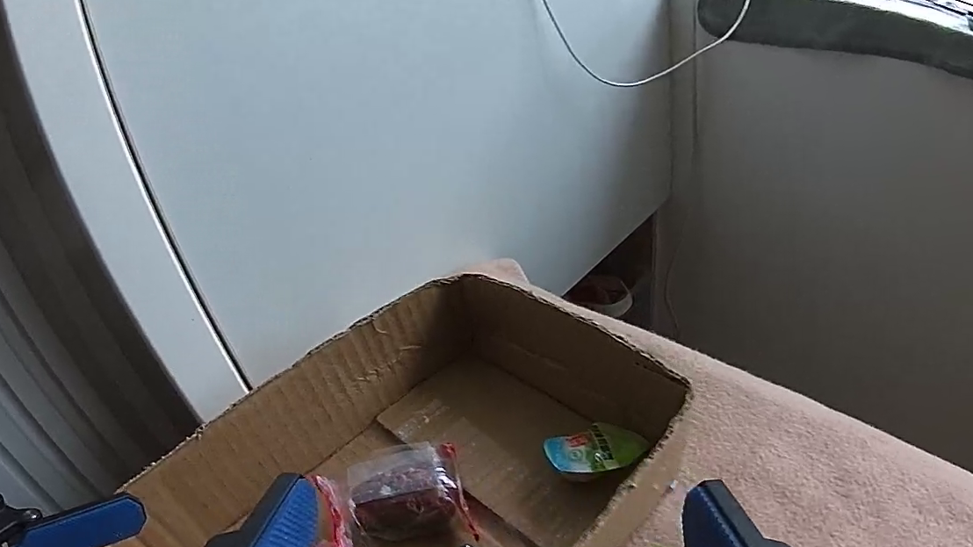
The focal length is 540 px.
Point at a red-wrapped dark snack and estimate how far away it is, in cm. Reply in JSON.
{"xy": [407, 491], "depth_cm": 23.3}
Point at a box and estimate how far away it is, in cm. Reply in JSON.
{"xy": [480, 364], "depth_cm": 33.3}
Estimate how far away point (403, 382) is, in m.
0.317
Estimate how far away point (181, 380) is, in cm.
28.0
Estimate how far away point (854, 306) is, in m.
0.608
